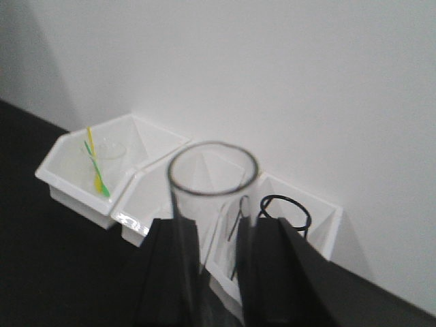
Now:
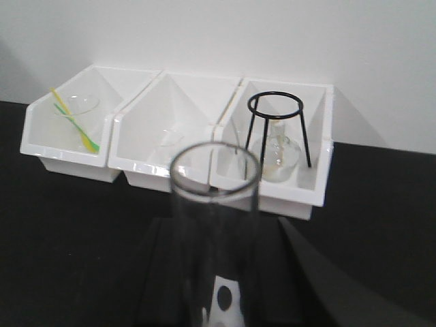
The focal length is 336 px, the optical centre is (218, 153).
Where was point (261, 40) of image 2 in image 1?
[288, 146]
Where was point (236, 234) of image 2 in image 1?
moved
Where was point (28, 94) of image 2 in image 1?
[62, 117]
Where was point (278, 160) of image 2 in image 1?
hidden
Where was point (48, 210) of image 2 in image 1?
[39, 240]
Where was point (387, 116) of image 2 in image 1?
[386, 255]
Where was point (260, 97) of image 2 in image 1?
[273, 199]
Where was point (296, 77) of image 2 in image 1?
[310, 189]
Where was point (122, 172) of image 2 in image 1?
[120, 224]
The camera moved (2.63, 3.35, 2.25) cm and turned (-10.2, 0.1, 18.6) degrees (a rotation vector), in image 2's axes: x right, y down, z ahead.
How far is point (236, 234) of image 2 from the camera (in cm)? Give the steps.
Same point in image 1: it moved, so can't triangulate
Depth by eye ≈ 8.8 cm
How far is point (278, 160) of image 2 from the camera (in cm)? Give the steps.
Same point in image 1: hidden, so can't triangulate
Depth by eye ≈ 52.2 cm
